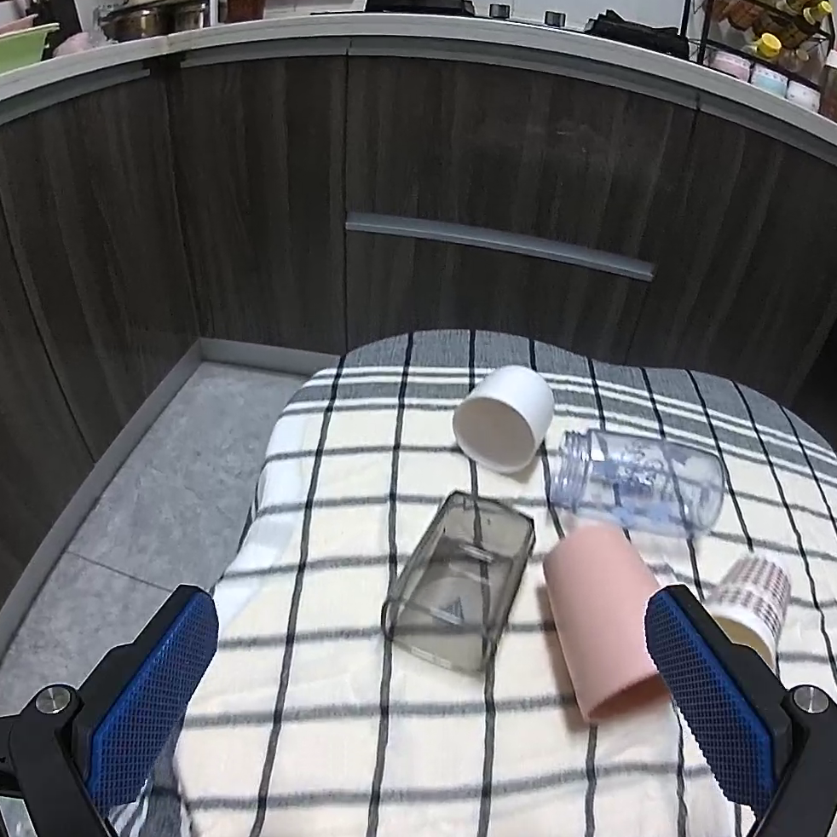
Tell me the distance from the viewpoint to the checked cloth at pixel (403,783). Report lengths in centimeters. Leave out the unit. 24.2
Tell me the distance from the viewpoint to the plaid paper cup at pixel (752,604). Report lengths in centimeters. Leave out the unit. 26.3
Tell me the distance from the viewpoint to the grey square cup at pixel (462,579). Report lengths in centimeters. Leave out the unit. 34.1
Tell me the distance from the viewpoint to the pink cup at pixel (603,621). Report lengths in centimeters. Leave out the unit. 26.2
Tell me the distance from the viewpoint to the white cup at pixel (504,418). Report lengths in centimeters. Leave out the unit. 38.5
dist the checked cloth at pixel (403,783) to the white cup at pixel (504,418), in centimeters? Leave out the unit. 25.8
